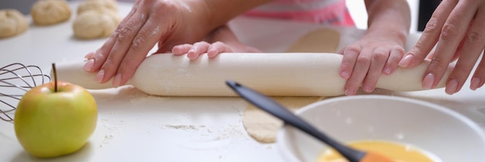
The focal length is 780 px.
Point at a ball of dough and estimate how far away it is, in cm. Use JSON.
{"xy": [95, 24], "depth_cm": 102.1}
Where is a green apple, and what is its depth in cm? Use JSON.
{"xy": [55, 119], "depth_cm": 68.1}
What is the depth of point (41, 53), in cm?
98.2
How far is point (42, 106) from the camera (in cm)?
67.8
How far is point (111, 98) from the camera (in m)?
0.825
